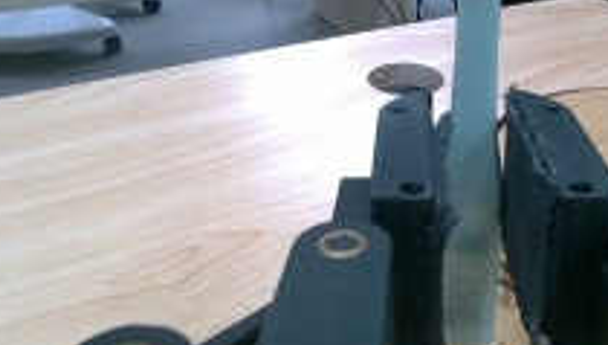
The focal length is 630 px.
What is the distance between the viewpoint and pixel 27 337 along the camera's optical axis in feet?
0.792

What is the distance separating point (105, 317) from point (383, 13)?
1621mm

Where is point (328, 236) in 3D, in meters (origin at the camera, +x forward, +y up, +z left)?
(0.075, -0.007, -0.003)

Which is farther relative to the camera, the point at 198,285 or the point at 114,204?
the point at 114,204

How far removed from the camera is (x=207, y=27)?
85.00 inches

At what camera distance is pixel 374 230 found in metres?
0.075

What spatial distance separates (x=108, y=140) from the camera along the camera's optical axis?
0.352 metres

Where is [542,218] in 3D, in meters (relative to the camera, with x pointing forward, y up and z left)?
(0.077, -0.006, -0.030)

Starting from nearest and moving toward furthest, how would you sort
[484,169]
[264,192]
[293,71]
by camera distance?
[484,169] < [264,192] < [293,71]

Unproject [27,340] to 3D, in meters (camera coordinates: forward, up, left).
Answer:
(0.240, -0.057, 0.093)

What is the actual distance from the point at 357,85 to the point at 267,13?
195.8 centimetres

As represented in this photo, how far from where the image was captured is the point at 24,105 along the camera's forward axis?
39.0cm

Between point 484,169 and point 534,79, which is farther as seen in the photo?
point 534,79

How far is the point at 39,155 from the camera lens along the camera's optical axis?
0.343 metres

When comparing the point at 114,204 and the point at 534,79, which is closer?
the point at 114,204

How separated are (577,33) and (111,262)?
1.233 ft

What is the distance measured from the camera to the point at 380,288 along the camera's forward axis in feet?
0.216

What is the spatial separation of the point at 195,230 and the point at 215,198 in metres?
0.024

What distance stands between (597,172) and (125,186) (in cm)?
26.7

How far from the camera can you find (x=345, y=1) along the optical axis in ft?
6.438

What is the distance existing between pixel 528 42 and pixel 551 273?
0.413 meters

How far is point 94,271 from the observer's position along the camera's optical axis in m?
0.267

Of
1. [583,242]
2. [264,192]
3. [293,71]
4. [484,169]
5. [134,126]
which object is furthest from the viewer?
[293,71]
